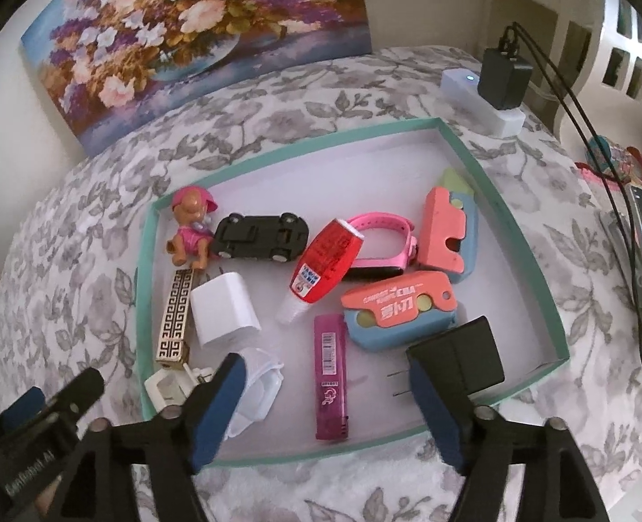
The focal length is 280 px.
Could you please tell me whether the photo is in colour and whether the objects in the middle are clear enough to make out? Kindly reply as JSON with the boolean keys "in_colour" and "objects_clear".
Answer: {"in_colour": true, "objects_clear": true}
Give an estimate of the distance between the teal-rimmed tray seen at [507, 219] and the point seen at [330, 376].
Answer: roughly 167 mm
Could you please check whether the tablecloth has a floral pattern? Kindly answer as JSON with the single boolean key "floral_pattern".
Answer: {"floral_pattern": true}
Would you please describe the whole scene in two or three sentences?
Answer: A shallow tray holding an assortment of small items, including a toy doll, a black toy car and a pink wristband, sits on a table with a grey floral cover. Behind it are a painting of flowers and some black cables running from a plug. Dark gripper parts reach in from the bottom of the view.
